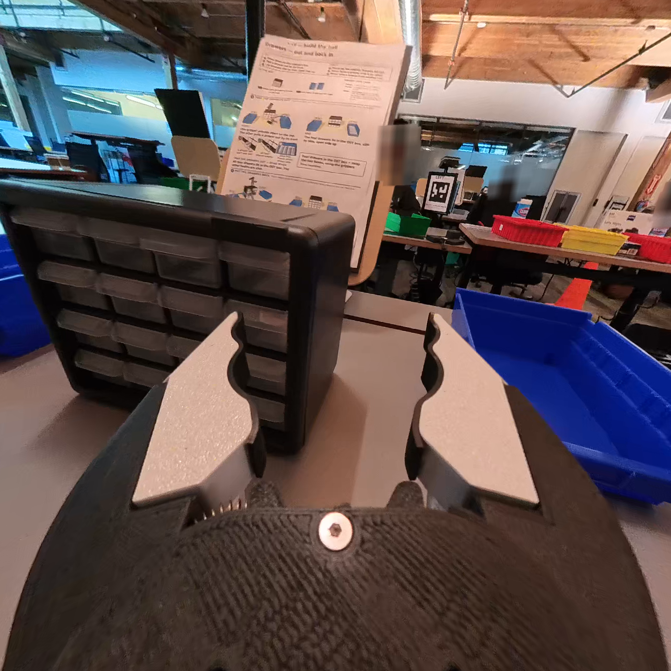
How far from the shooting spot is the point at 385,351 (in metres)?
0.481

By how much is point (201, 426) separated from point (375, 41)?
18.724 feet

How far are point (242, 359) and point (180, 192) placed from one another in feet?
0.883

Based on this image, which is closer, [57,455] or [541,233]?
[57,455]

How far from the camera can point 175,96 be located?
1.606 m

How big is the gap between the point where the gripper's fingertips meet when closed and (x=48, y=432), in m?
0.322

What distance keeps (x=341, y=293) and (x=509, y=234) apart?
1.756 metres

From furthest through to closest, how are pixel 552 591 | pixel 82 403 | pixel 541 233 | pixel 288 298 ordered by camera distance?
1. pixel 541 233
2. pixel 82 403
3. pixel 288 298
4. pixel 552 591

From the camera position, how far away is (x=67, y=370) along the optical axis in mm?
294

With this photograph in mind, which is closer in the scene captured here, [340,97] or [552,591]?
[552,591]

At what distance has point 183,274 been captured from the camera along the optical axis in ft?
0.718

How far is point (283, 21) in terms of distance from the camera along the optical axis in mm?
4823

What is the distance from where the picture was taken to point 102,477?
0.061m

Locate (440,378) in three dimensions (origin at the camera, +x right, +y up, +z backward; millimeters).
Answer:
(33, -14, -89)

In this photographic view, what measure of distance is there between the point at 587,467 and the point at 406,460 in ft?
0.953

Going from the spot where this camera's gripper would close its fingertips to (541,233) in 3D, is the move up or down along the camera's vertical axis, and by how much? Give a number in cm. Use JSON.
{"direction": "up", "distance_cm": 54.1}

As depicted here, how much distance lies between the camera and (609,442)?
342mm

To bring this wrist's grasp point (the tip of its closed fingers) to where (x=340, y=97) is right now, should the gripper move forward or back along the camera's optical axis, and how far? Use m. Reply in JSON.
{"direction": "forward", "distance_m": 0.368}

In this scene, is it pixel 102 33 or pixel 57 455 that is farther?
pixel 102 33

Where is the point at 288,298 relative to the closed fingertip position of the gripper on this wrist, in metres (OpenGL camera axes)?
(-0.032, 0.011, -0.042)

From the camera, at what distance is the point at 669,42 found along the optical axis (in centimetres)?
388.0

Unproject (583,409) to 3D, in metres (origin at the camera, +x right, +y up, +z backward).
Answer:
(0.348, -0.104, -0.395)

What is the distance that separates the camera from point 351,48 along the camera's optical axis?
1.763 ft

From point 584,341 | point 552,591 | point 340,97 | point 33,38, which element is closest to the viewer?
point 552,591

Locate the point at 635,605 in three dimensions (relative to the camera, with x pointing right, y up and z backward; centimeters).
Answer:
(4.8, -4.3, -4.5)

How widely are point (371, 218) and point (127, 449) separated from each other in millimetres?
505

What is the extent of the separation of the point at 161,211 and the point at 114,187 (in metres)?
0.118
